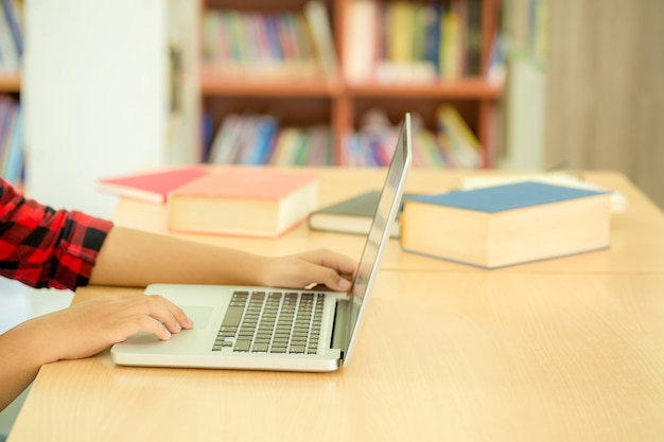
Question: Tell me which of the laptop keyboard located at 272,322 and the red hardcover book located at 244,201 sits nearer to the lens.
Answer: The laptop keyboard.

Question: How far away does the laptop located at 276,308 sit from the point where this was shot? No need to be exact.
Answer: 1.6 m.

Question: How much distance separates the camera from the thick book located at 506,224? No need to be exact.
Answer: 1.8 m.

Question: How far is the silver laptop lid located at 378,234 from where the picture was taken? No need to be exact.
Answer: 1.5 m.

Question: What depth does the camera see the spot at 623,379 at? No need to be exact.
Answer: 1.4 m.

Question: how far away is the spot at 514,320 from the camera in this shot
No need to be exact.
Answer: 1.6 m.

